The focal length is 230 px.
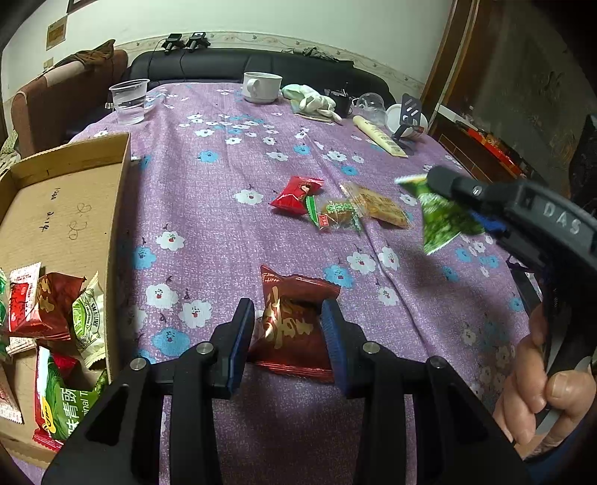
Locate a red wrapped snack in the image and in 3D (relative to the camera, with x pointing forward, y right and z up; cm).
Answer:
[297, 194], at (20.3, 0.9, 4.5)

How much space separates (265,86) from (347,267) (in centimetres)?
42.2

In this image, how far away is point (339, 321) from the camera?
96mm

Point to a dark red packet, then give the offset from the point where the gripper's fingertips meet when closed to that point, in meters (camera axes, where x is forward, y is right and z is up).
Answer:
(293, 321), offset (-0.020, 0.003, -0.003)

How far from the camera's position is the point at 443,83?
41.15 inches

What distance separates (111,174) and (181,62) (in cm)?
137.6

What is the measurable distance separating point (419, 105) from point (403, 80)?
1510mm

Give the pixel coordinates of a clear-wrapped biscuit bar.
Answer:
(377, 203)

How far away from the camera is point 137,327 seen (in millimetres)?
106

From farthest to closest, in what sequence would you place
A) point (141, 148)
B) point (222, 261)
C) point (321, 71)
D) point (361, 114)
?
point (321, 71), point (361, 114), point (141, 148), point (222, 261)

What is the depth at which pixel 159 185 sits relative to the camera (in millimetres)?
185

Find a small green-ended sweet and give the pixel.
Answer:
(336, 215)

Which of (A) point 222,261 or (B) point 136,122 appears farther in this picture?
(B) point 136,122

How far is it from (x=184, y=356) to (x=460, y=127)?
1.427 meters

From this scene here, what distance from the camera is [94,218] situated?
0.496 feet

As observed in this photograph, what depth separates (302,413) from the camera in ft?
0.338

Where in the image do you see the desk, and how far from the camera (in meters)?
(231, 231), 0.181 meters

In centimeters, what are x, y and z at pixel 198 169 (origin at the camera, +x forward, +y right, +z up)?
(23.0, -9.7, 8.3)

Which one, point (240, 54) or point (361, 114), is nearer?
point (361, 114)

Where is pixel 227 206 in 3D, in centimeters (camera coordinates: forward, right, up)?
(19.9, -5.4, 3.4)

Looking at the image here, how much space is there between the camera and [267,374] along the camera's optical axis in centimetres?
11.6

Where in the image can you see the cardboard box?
[112, 209]

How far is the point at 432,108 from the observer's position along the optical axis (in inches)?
47.55
